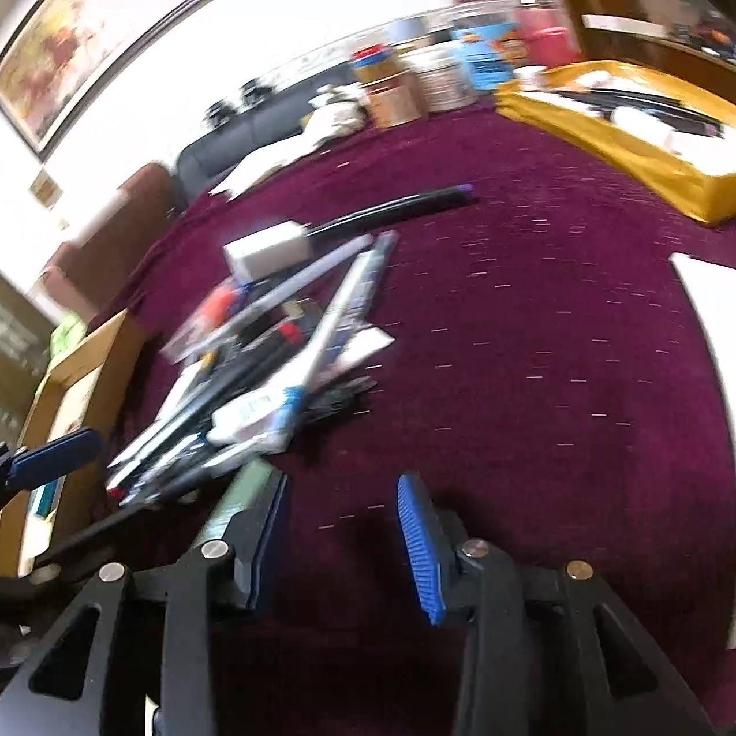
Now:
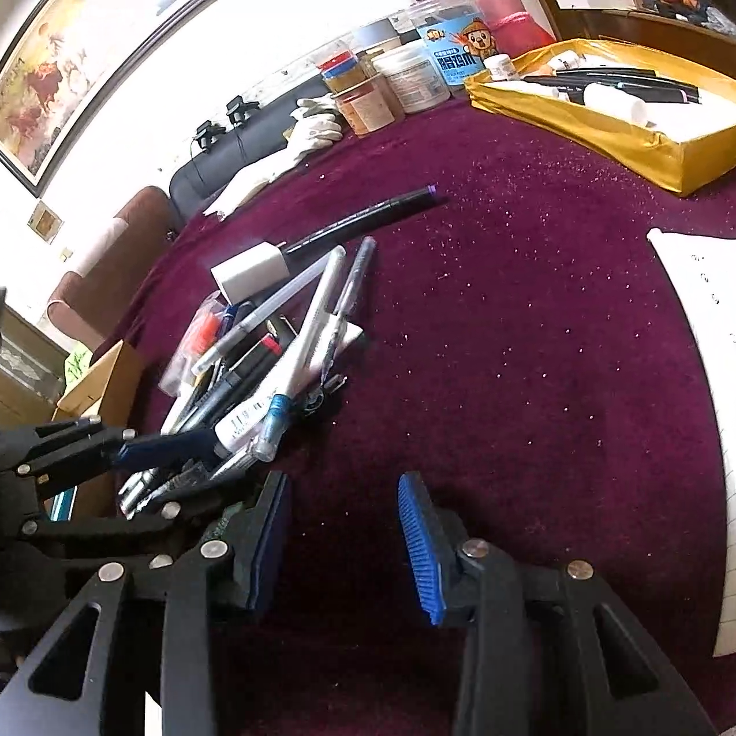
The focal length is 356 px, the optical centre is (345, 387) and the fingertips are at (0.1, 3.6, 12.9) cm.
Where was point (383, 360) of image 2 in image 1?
[406, 356]
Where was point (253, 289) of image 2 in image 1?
[272, 268]
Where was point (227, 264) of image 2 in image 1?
[242, 242]
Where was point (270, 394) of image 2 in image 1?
[282, 387]
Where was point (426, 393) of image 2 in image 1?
[449, 393]
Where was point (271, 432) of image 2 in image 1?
[284, 423]
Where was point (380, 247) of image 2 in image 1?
[407, 240]
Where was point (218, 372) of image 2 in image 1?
[228, 352]
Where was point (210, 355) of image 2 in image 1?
[221, 333]
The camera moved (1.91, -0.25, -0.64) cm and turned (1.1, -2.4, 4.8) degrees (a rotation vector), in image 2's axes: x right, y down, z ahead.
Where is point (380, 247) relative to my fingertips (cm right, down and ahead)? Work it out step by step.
Match in image 1: (407, 240)
Lens distortion: small
Without the rotation = (407, 240) rotated by (-1.1, 2.4, -4.8) degrees = (410, 242)
Disparity in x = 410 − 380 = 30 px
Pixels from centre = 410 − 345 = 65 px
Depth = (focal length × move right − pixels from centre × move ahead) / disparity = (356 × 1.91 − 65 × (-0.64)) / 30 = (679.96 − (-41.6)) / 30 = 721.56 / 30 = 24.1 cm
Right of the camera ≈ 2.5 cm
Down from the camera ≈ -10.1 cm
From the fingertips = (right, down, depth) − fingertips = (2.5, -10.1, 24.1) − (0.1, 3.6, 12.9) = (2.4, -13.7, 11.2) cm
If I closed now, would that point be between the fingertips? no
